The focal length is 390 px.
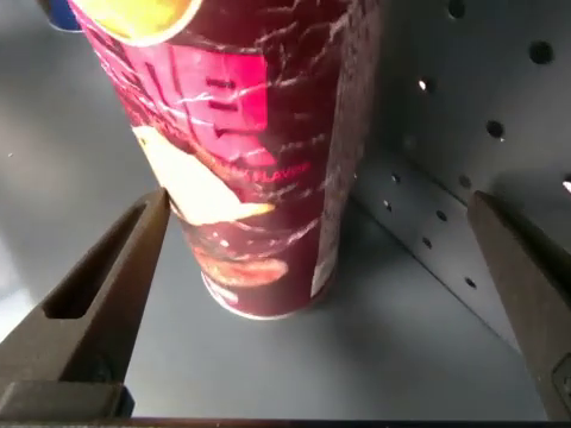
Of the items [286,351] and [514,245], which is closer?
[514,245]

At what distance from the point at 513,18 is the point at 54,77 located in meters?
0.29

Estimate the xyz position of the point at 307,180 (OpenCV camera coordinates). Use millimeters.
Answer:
(5, -8, 96)

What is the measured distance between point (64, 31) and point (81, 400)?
1.080 ft

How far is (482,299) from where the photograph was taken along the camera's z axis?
16.6cm

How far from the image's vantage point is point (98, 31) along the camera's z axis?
6.9 centimetres

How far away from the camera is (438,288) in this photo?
18.5 centimetres

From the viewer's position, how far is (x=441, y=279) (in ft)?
0.60

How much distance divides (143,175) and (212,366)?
0.384ft

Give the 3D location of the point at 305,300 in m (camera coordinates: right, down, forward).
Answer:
(0.009, 0.038, 0.169)

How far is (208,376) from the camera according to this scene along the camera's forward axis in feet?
0.57

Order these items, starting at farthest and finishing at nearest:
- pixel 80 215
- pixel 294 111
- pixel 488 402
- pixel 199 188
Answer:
pixel 80 215, pixel 488 402, pixel 199 188, pixel 294 111

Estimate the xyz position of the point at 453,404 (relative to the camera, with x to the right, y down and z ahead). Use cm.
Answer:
(7.1, 8.1, 16.1)

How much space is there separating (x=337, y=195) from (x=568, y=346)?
0.210ft

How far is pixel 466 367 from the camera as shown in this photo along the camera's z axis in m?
0.17

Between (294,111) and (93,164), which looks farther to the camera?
(93,164)

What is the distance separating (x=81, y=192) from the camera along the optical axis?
0.23 meters

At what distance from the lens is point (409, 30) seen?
120 millimetres

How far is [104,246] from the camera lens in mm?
93

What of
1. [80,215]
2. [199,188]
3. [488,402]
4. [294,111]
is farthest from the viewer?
[80,215]

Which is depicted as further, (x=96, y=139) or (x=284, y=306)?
(x=96, y=139)

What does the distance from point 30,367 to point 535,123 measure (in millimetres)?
128

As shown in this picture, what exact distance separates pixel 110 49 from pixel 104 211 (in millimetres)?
164
